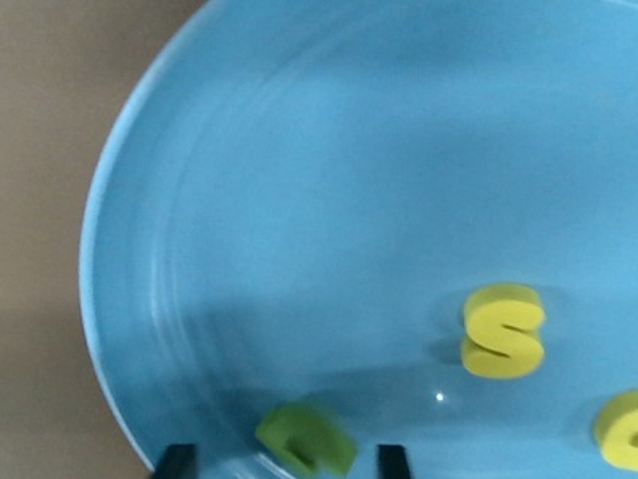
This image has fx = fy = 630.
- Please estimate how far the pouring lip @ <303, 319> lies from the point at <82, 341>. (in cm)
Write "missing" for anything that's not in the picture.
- missing
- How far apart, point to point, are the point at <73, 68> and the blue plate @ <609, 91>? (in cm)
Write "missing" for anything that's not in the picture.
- 11.7 cm
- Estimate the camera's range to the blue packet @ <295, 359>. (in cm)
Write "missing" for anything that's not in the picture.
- missing
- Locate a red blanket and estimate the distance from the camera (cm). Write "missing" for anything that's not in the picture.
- missing
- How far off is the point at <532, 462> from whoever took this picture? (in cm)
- 17.5 cm
